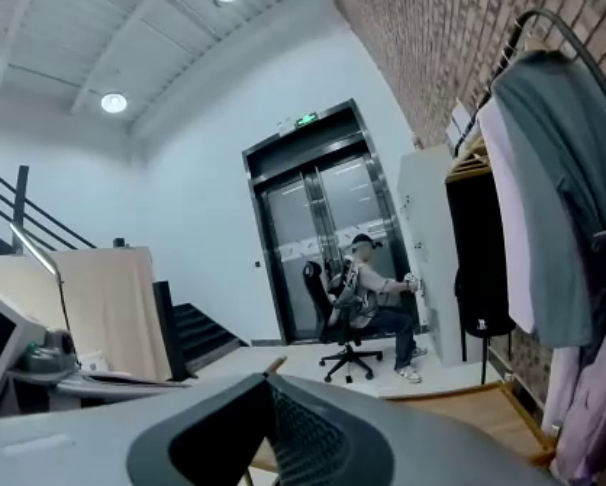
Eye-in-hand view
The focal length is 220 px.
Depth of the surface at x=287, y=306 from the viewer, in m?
I'd estimate 3.322 m.
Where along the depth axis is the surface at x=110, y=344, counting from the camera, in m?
That's 1.698 m.
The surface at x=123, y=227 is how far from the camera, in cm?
I'd say 360.0 cm.
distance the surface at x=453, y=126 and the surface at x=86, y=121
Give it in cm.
632.0 cm or so.
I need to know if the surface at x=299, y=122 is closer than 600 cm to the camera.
Yes
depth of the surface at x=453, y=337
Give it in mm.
The depth is 1626 mm.
